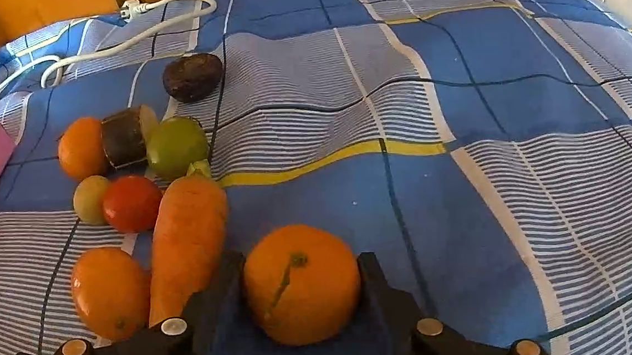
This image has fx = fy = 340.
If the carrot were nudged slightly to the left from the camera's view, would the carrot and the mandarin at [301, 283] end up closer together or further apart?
further apart
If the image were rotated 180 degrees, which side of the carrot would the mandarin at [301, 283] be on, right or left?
left
